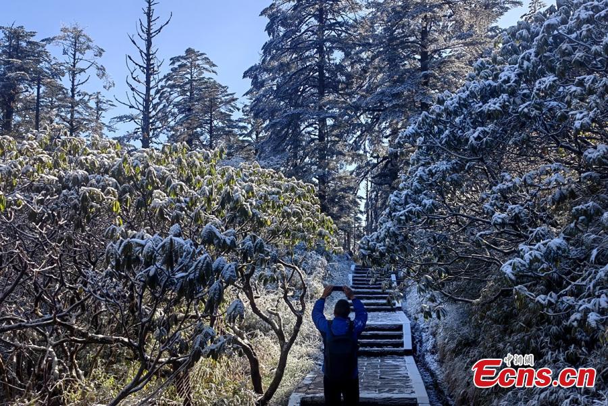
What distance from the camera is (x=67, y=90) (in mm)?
26062

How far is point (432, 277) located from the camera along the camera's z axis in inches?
279

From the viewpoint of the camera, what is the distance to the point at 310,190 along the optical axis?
8.48 m

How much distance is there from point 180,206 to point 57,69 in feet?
86.5

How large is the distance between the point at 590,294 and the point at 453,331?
4801 millimetres

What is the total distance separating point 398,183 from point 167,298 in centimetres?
1122

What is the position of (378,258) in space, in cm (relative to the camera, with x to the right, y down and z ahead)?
(125, 92, 713)

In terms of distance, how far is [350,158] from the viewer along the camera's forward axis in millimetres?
21297

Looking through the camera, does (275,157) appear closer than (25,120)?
Yes

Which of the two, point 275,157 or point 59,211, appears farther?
point 275,157

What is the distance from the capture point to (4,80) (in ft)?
76.4

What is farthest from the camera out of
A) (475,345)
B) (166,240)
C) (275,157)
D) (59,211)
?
(275,157)

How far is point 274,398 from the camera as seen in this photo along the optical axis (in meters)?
7.39

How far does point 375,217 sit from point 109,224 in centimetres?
2533

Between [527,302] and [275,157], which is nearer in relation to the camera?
[527,302]

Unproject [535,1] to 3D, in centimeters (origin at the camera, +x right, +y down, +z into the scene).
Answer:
(378, -329, 695)

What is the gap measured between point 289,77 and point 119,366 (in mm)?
17090

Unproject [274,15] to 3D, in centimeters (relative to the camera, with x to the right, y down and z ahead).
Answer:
(-152, -967, 2195)

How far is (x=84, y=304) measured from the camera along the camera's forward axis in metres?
6.23

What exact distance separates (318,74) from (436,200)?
1658cm

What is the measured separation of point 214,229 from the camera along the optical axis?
4.25m

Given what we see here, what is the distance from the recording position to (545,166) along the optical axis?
5324mm

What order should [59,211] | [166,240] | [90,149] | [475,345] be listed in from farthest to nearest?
[475,345], [90,149], [59,211], [166,240]
